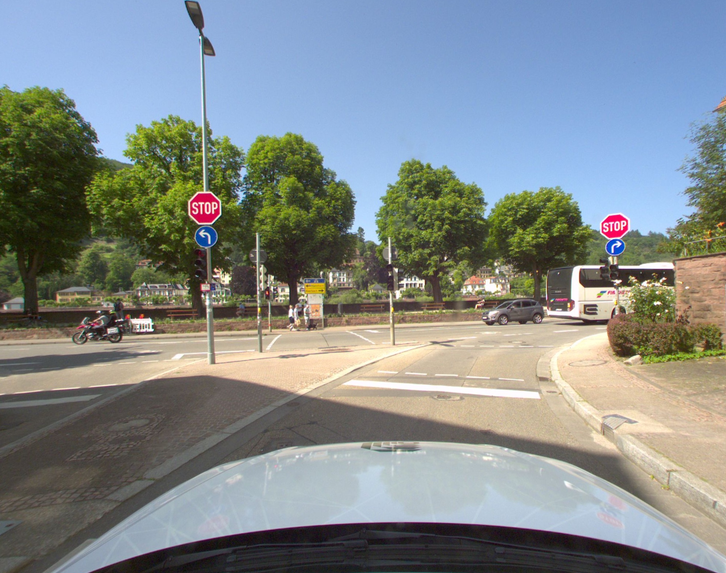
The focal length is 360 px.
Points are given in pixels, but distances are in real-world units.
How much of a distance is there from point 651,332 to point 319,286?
2088 cm

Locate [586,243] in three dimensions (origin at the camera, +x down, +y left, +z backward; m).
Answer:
(-4.22, -22.27, -34.18)

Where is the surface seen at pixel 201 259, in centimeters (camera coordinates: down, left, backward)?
(-195, 1202, -2771)

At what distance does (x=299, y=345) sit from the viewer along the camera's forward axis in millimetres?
14954

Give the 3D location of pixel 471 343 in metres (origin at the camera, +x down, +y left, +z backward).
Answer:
(2.22, -4.35, -13.68)

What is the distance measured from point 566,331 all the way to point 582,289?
4220 millimetres

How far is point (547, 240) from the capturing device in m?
34.7

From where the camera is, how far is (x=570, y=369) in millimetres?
7905

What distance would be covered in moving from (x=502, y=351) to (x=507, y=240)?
106 feet

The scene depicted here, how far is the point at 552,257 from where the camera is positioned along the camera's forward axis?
3880cm

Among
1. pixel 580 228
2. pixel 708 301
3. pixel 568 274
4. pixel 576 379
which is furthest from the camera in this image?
pixel 580 228

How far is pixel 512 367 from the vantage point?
8.67 m

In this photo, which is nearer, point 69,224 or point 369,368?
point 369,368

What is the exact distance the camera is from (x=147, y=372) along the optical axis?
9917 millimetres

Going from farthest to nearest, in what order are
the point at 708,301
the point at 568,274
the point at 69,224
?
1. the point at 69,224
2. the point at 568,274
3. the point at 708,301

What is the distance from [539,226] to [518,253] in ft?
11.0

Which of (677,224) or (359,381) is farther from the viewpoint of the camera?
(677,224)

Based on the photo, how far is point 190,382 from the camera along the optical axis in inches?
305

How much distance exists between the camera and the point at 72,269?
99.8 feet

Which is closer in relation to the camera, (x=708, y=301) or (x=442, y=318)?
(x=708, y=301)

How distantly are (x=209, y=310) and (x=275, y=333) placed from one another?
12967mm

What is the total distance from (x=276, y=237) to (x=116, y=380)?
1899cm

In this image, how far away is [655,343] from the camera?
763 centimetres
